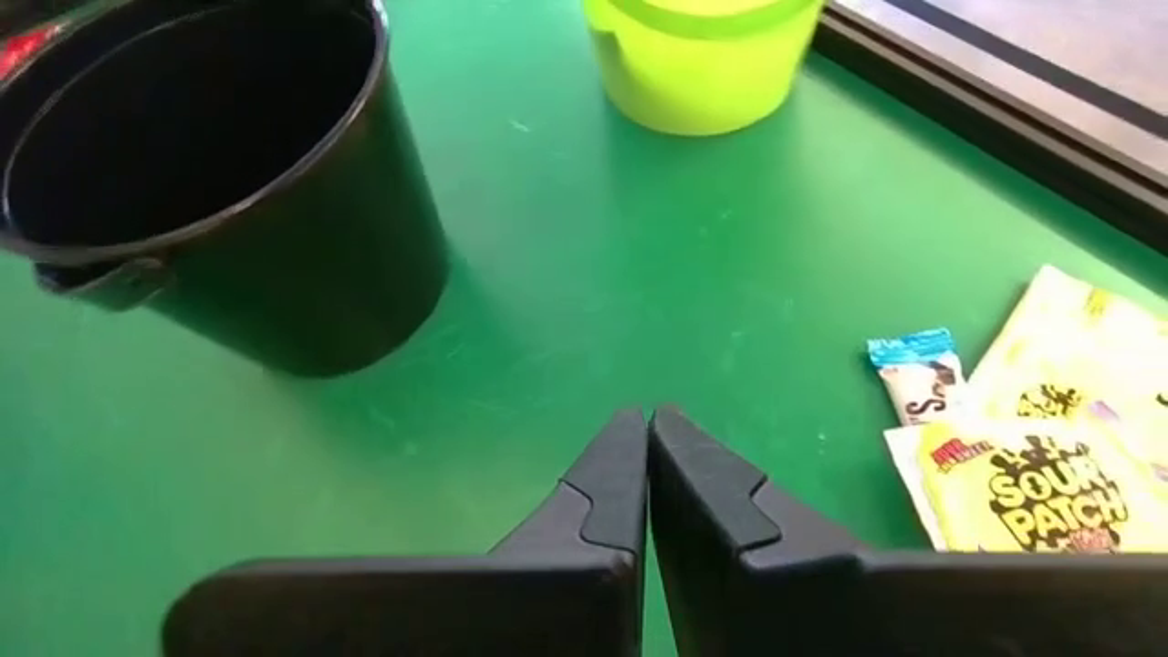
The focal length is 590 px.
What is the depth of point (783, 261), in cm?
27.2
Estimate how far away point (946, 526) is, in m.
0.193
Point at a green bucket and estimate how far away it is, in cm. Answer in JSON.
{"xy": [699, 66], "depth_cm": 26.6}
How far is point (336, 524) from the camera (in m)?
0.233
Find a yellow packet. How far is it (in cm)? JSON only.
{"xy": [1035, 484], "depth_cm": 19.3}
